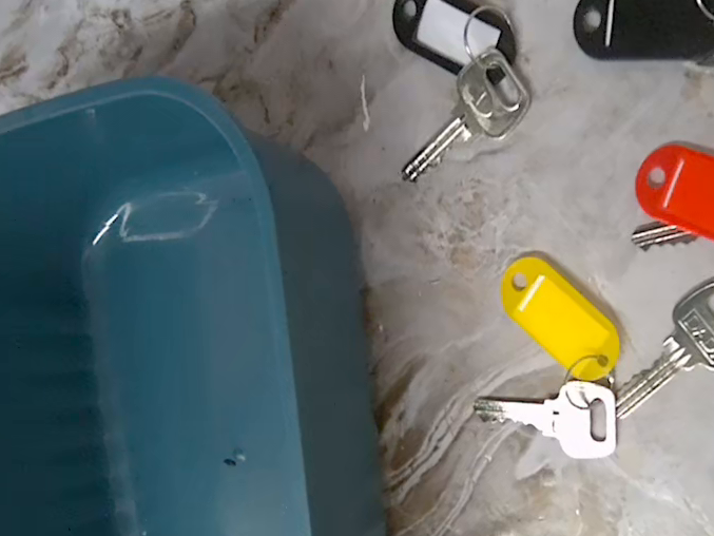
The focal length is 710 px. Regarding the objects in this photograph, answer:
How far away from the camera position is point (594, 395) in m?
0.23

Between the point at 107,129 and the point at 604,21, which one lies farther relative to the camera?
the point at 107,129

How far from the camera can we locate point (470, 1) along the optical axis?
25.4 cm

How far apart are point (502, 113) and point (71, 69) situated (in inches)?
8.15

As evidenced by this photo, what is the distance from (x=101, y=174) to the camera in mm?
320

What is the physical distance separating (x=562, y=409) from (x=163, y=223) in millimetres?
185

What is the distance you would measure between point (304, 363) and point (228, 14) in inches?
6.03

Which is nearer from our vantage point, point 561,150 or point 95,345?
point 561,150

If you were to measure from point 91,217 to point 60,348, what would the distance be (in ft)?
0.18

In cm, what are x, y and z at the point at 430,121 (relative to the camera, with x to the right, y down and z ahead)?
(2.9, -4.7, 26.4)

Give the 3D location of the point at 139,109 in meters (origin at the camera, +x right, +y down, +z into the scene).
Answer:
(-0.065, -0.044, 0.257)

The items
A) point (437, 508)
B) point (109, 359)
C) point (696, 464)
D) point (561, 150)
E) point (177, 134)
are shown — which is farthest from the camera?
point (109, 359)

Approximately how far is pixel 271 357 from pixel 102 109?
9.9cm

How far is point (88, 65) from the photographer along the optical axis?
35.6 cm

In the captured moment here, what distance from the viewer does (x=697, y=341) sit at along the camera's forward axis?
209 mm

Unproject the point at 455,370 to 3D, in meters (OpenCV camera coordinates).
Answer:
(0.037, 0.035, 0.257)

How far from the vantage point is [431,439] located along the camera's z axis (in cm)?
26.2

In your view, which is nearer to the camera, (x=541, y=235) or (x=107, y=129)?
(x=541, y=235)

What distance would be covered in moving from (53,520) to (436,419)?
0.567 feet

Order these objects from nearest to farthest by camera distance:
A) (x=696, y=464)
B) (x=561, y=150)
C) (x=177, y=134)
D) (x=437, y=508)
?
(x=696, y=464) → (x=561, y=150) → (x=437, y=508) → (x=177, y=134)

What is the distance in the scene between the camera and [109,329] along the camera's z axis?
34.4 cm

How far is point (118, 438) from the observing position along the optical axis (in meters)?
0.34

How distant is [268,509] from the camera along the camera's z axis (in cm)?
29.9
